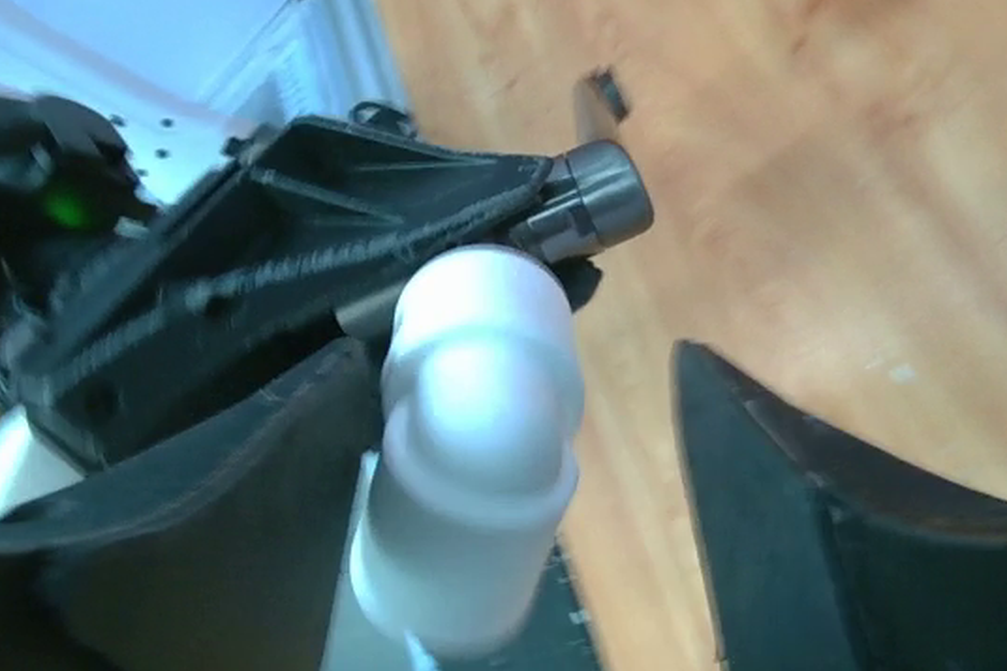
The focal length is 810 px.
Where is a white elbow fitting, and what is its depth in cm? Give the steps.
Pixel: (476, 476)
Edges: (384, 436), (577, 469)
Size in the image = sqrt((577 - 384)^2 + (469 - 436)^2) = 196 px
Real size: about 3.4 cm
Depth = focal length * real size / size in the image = 810 * 3.4 / 196 = 14.1 cm
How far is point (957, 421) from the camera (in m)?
0.36
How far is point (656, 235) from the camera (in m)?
0.47
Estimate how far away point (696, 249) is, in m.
0.46
